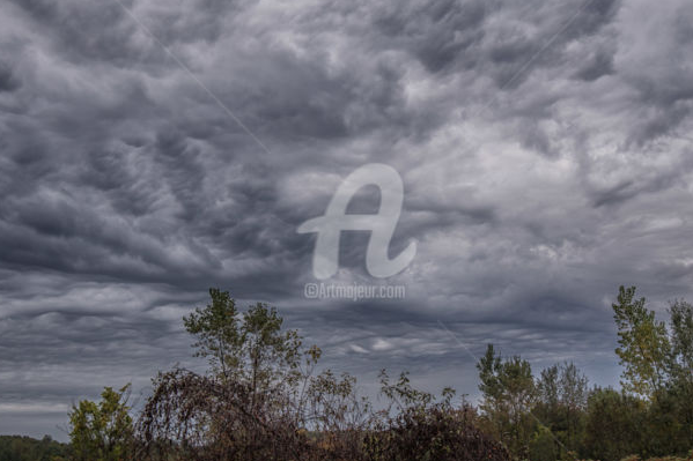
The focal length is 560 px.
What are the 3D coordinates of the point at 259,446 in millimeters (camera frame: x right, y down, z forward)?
(-1024, 2561, 6542)

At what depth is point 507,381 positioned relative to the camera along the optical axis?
24.9 meters

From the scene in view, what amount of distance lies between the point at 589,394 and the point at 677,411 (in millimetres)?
6228

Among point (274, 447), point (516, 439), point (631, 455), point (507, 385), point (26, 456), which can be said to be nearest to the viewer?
point (274, 447)

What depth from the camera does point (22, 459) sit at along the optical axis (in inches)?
1239

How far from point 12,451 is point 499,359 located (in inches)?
1119

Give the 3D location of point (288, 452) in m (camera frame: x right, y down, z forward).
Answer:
(-0.68, 2.63, 6.54)

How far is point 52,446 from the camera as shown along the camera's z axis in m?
32.5

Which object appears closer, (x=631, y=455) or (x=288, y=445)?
(x=288, y=445)

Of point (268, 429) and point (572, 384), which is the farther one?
point (572, 384)

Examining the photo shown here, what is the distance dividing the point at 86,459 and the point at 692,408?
18.3m

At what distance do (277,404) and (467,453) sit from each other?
8.15 ft

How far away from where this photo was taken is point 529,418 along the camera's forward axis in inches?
836

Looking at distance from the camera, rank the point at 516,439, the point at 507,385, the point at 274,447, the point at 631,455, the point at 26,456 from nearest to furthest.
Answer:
the point at 274,447
the point at 631,455
the point at 516,439
the point at 507,385
the point at 26,456

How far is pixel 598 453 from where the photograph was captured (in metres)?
18.6

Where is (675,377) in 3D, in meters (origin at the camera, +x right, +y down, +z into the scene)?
(12.11, 5.43, 20.24)

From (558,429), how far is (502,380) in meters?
7.04

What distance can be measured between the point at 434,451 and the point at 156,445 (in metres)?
3.52

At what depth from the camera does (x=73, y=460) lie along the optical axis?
643 inches

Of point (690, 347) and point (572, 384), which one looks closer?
point (690, 347)

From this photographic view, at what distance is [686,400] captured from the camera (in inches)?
726

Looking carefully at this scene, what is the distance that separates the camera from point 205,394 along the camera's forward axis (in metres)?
6.75

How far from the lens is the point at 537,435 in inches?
781
